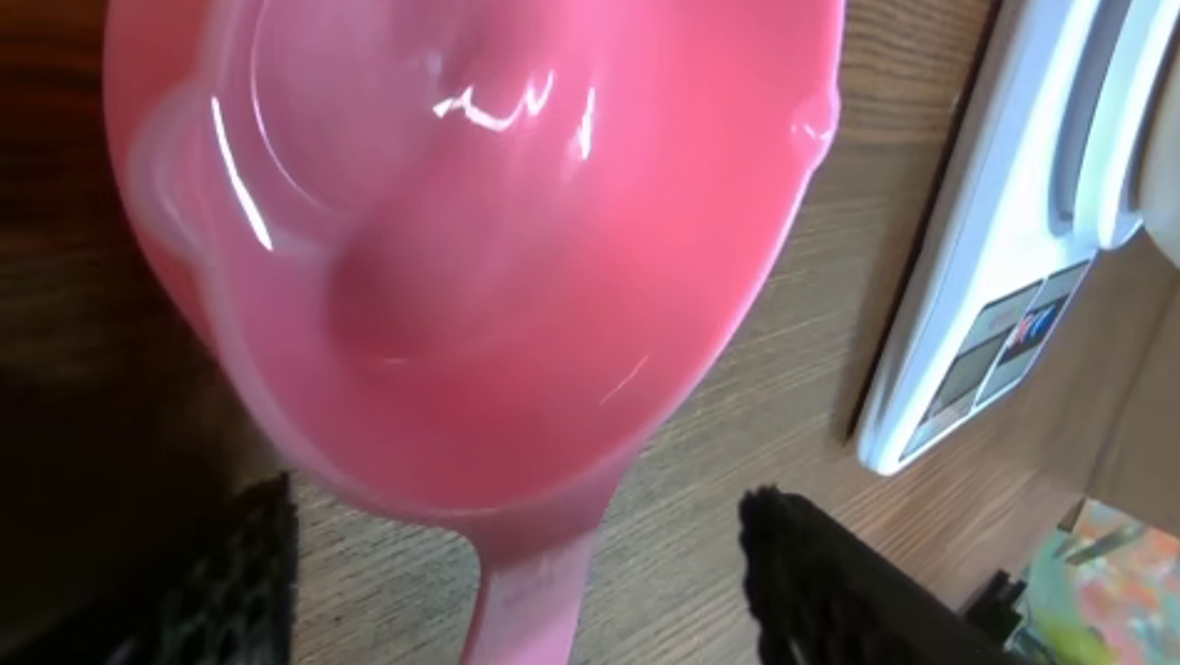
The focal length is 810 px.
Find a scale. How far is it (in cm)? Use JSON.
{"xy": [1031, 210], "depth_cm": 22.1}
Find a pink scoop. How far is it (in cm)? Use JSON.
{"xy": [474, 18], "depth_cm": 9.2}
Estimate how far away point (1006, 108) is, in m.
0.21
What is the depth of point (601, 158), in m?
0.10
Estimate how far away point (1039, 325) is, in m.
0.30
